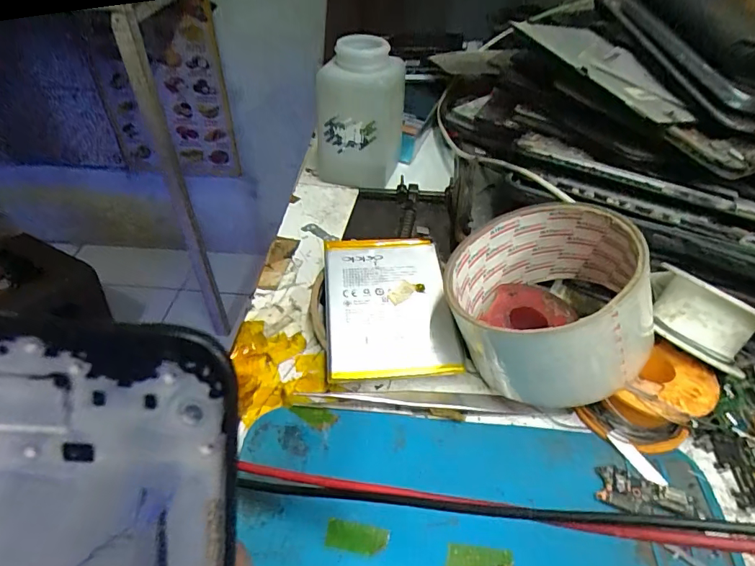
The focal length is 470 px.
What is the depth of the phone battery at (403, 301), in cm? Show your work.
Opposite edges: (394, 239), (394, 378)
Physical span ≈ 7.1 cm
Span in the image = 378 - 239 = 139 px
Distance = focal length * physical span / span in the image = 470 * 7.1 / 139 = 24.0 cm
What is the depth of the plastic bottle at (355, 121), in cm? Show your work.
Opposite edges: (364, 34), (355, 188)
Physical span ≈ 11.2 cm
Span in the image = sqrt((364 - 355)^2 + (188 - 34)^2) = 154 px
Distance = focal length * physical span / span in the image = 470 * 11.2 / 154 = 34.2 cm
